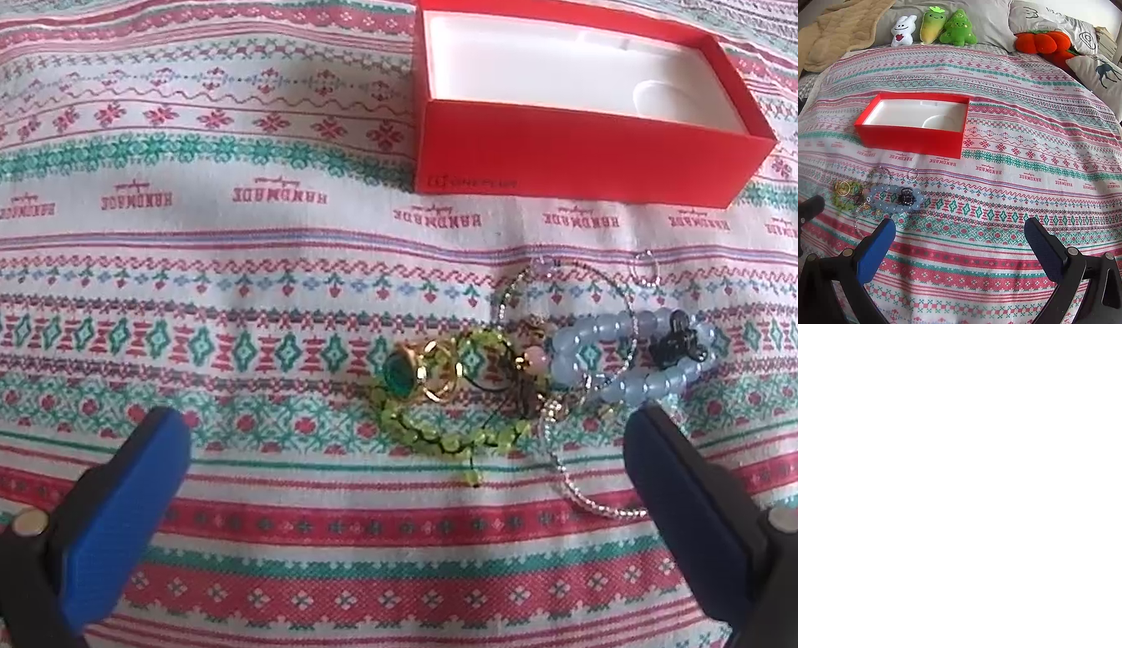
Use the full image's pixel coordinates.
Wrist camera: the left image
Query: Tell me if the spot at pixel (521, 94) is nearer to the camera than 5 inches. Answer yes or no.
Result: no
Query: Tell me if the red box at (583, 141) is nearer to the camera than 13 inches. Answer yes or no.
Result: yes
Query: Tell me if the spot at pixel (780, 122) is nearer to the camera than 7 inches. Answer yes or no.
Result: no
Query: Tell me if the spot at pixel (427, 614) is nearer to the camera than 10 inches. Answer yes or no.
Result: yes
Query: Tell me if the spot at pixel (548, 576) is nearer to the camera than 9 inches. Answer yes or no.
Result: yes
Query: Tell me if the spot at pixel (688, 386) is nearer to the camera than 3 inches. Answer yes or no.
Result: no
